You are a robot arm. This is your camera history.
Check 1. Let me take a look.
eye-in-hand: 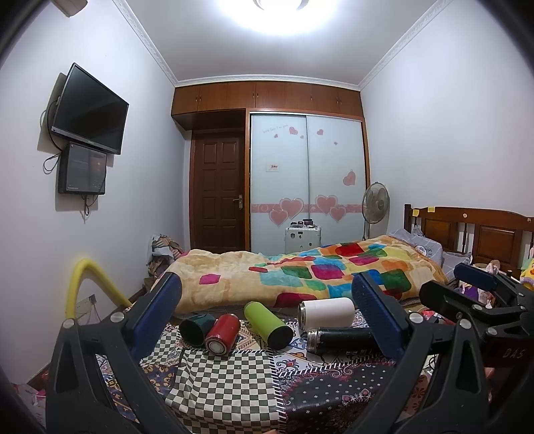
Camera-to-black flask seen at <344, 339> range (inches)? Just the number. 13.4
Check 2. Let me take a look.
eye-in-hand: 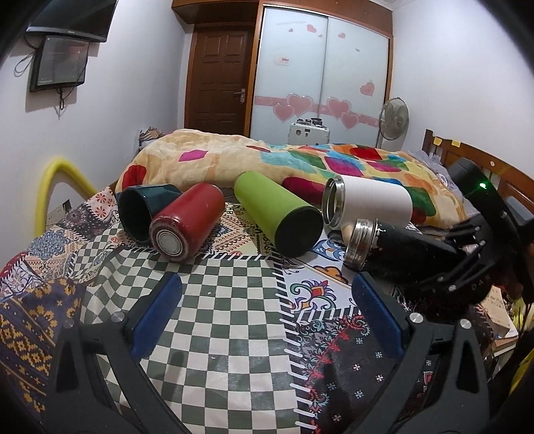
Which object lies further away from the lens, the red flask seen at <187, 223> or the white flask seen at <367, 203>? white flask
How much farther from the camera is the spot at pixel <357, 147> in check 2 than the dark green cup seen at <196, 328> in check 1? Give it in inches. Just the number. 25.8
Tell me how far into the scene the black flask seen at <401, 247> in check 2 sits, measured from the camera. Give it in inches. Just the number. 6.9
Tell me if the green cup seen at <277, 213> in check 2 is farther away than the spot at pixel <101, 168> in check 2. No
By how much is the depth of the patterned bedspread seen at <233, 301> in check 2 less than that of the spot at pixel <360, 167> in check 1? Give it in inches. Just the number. 87.0
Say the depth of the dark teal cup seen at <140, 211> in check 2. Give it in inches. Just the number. 9.4
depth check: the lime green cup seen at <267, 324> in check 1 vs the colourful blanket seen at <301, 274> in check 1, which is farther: colourful blanket
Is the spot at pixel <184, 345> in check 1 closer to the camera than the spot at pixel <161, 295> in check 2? No
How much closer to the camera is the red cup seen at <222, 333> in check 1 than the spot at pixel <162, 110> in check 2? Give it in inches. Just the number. 60.4
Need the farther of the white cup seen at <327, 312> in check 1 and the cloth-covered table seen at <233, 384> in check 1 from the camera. white cup
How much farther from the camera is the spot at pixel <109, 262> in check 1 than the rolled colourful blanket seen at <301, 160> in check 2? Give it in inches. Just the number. 19.6
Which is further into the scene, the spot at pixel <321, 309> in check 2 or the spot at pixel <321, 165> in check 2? spot at pixel <321, 165> in check 2
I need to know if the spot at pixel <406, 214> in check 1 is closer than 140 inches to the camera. Yes
